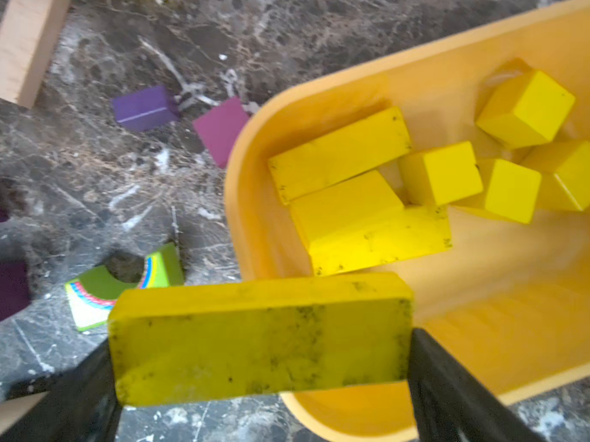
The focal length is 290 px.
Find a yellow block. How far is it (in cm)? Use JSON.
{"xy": [205, 342], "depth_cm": 8.3}
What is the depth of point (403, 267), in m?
0.199
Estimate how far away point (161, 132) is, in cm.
19.6
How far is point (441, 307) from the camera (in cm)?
19.8
